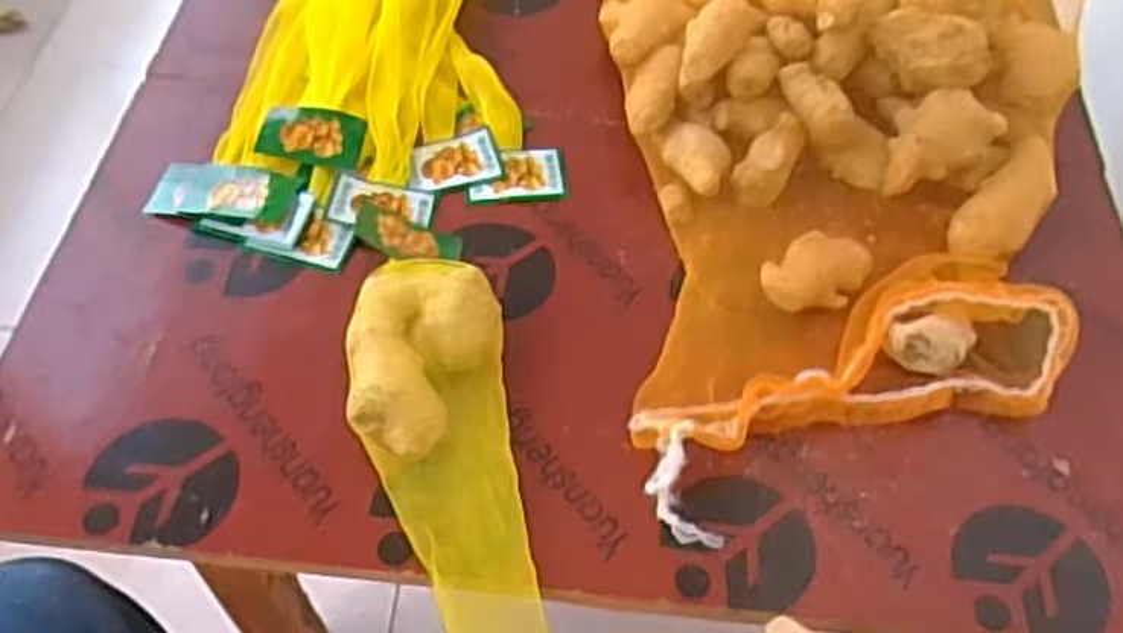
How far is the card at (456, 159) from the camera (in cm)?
61.2
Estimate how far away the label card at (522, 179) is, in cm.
61.1
